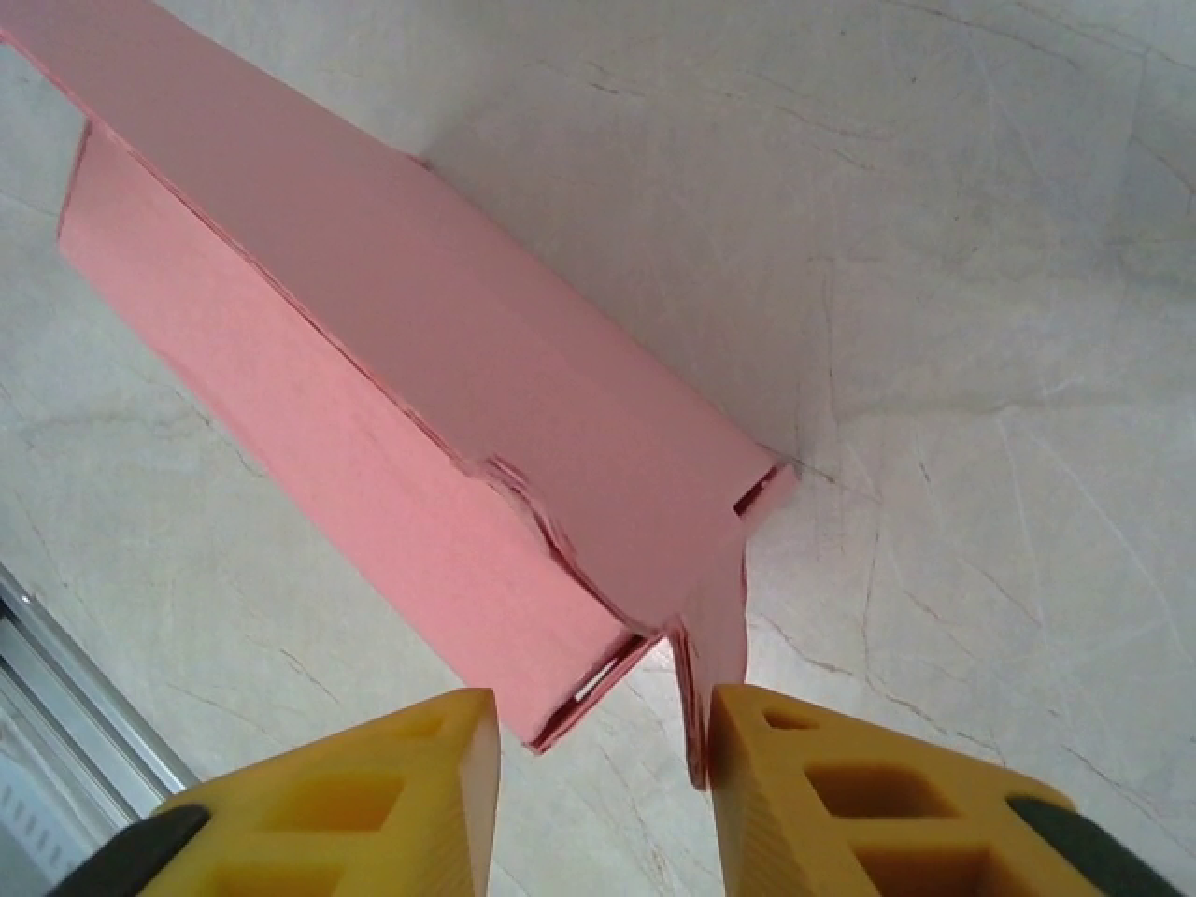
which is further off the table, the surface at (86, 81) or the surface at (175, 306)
It's the surface at (86, 81).

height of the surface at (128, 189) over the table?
Its height is 10.4 cm.

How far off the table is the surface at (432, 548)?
It's 10.6 cm up.

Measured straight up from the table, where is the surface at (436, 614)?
Its height is 10.3 cm.

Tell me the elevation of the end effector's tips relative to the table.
I'd estimate 12.6 cm.

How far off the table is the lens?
The camera is at 20.5 cm.

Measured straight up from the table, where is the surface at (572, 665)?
Its height is 10.3 cm.

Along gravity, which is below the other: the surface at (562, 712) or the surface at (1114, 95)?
It's the surface at (1114, 95).

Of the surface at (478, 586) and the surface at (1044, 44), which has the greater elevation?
The surface at (478, 586) is higher.

